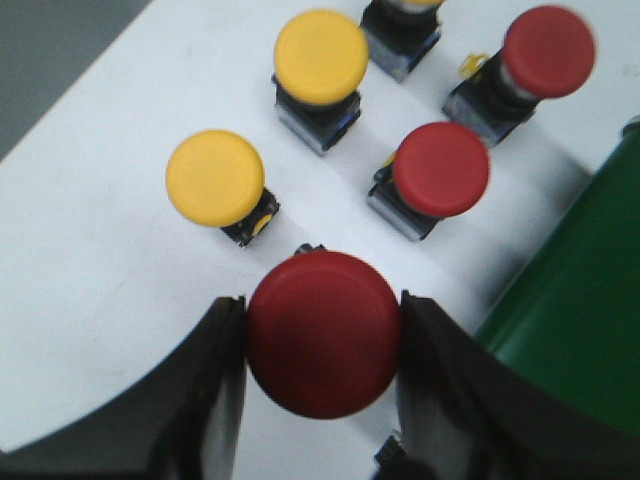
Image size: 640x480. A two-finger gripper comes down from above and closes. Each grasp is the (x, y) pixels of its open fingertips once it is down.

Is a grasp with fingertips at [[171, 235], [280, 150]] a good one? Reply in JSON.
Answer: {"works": true}

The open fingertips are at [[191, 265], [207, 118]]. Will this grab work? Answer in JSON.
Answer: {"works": true}

